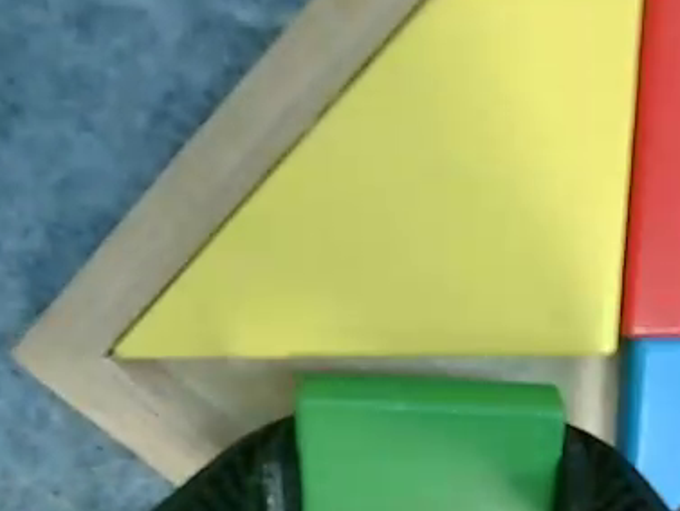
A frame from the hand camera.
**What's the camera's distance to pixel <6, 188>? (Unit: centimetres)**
Approximately 11.9 cm.

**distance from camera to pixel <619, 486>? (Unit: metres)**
Approximately 0.100 m.

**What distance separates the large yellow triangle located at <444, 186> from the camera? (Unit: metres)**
Looks like 0.103 m.

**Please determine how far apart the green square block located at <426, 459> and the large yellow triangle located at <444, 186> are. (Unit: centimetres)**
It comes to 3.7 cm.

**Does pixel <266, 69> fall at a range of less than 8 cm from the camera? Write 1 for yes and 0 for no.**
0

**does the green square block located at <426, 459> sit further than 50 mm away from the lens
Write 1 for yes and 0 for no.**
1

